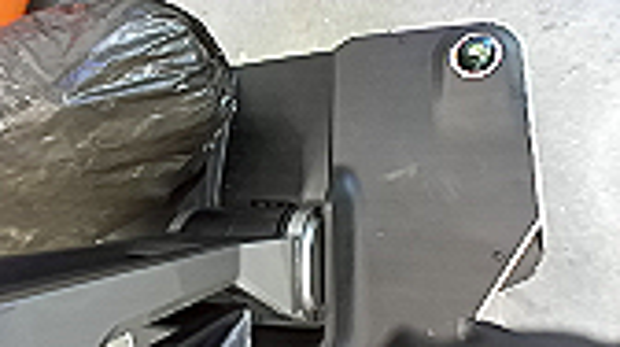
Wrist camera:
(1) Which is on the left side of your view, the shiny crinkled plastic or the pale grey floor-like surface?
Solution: The shiny crinkled plastic
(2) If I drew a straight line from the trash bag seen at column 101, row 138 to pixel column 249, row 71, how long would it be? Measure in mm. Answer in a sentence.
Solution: The trash bag seen at column 101, row 138 and pixel column 249, row 71 sit about 307mm from each other.
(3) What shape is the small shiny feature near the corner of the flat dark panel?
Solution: The small shiny feature is round.
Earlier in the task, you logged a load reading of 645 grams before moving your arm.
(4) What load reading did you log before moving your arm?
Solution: The load reading I logged was 645 grams.
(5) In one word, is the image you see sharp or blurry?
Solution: Blurry
